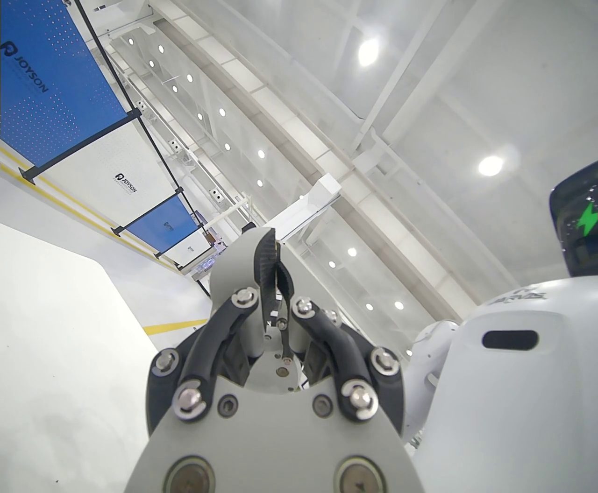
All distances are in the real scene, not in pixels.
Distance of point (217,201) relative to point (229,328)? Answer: About 726.7 centimetres
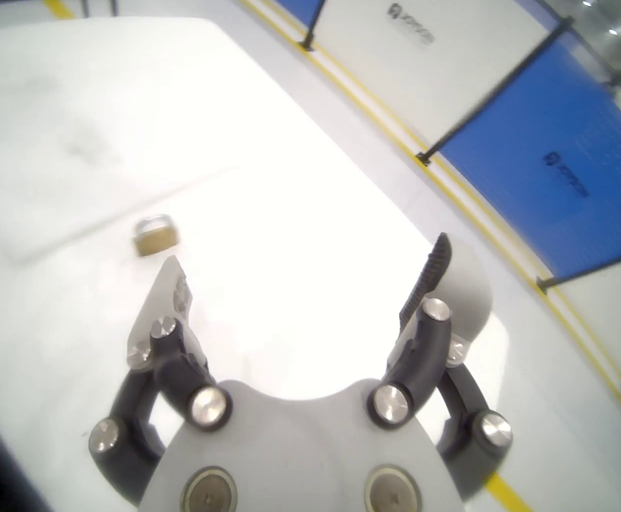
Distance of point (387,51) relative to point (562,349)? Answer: About 258.7 centimetres
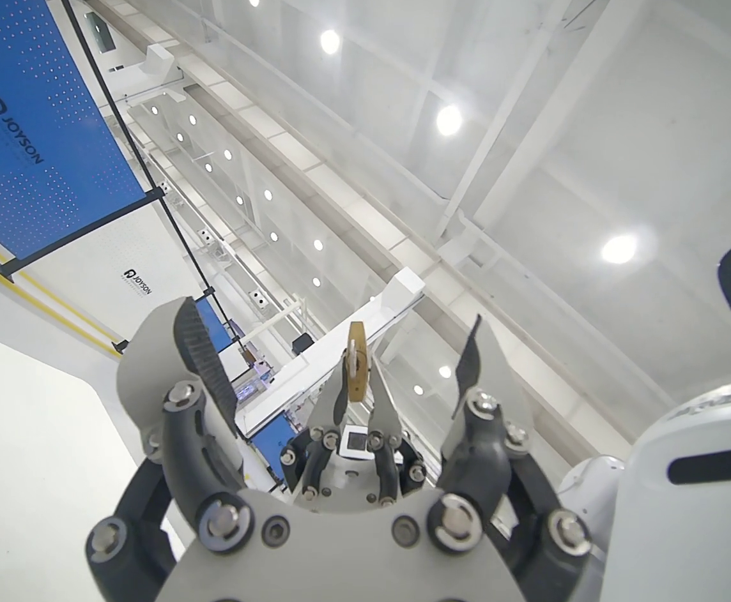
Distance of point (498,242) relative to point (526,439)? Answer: About 486.4 centimetres
